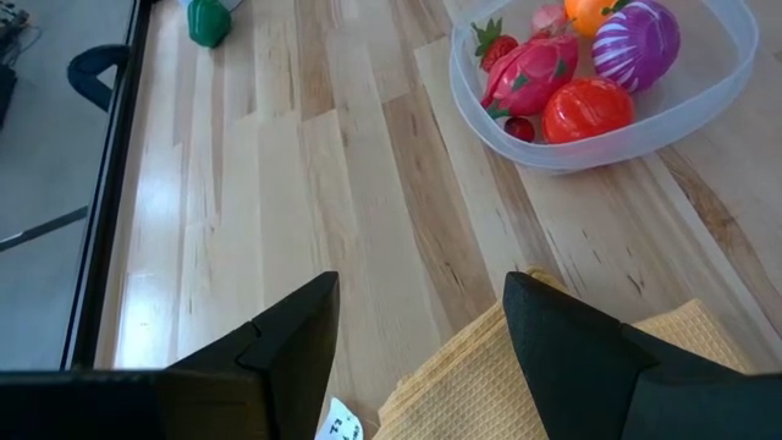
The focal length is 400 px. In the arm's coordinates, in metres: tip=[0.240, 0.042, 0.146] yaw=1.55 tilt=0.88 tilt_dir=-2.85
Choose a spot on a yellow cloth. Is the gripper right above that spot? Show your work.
Yellow cloth: pixel (462, 399)
Going straight down, the gripper lands at: (494, 356)
Offset right in the picture ~ -0.021 m
Offset up in the picture ~ -0.020 m
Picture right, in the arm's axes = (cos(yaw), sin(yaw)) = (cos(1.55), sin(1.55)) = (0.021, 1.000)
Picture up, in the arm's axes = (-sin(yaw), cos(yaw)) = (-1.000, 0.021)
Move = offset right * picture right + offset up * picture up = -0.021 * (0.021, 1.000) + (-0.020) * (-1.000, 0.021) = (0.020, -0.021) m
Target = tip + move = (0.240, 0.042) + (0.020, -0.021) = (0.260, 0.021) m
Length of the move = sqrt(0.020**2 + (-0.021)**2) = 0.029 m
Lined up (within 0.02 m)? 0.029 >= 0.02, so no
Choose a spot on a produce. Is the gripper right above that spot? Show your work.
Produce: pixel (637, 44)
Going straight down, the gripper lands at: (494, 356)
Offset right in the picture ~ 0.112 m
Offset up in the picture ~ 0.181 m
Picture right, in the arm's axes = (cos(yaw), sin(yaw)) = (cos(1.55), sin(1.55)) = (0.021, 1.000)
Picture up, in the arm's axes = (-sin(yaw), cos(yaw)) = (-1.000, 0.021)
Move = offset right * picture right + offset up * picture up = 0.112 * (0.021, 1.000) + 0.181 * (-1.000, 0.021) = (-0.179, 0.116) m
Target = tip + move = (0.240, 0.042) + (-0.179, 0.116) = (0.061, 0.158) m
Length of the move = sqrt((-0.179)**2 + 0.116**2) = 0.213 m
Lined up (within 0.02 m)? 0.213 >= 0.02, so no
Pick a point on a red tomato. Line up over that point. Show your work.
Red tomato: pixel (588, 110)
Going straight down, the gripper lands at: (494, 356)
Offset right in the picture ~ 0.077 m
Offset up in the picture ~ 0.149 m
Picture right, in the arm's axes = (cos(yaw), sin(yaw)) = (cos(1.55), sin(1.55)) = (0.021, 1.000)
Picture up, in the arm's axes = (-sin(yaw), cos(yaw)) = (-1.000, 0.021)
Move = offset right * picture right + offset up * picture up = 0.077 * (0.021, 1.000) + 0.149 * (-1.000, 0.021) = (-0.147, 0.080) m
Target = tip + move = (0.240, 0.042) + (-0.147, 0.080) = (0.093, 0.122) m
Length of the move = sqrt((-0.147)**2 + 0.080**2) = 0.167 m
Lined up already (within 0.02 m)? 0.167 >= 0.02, so no
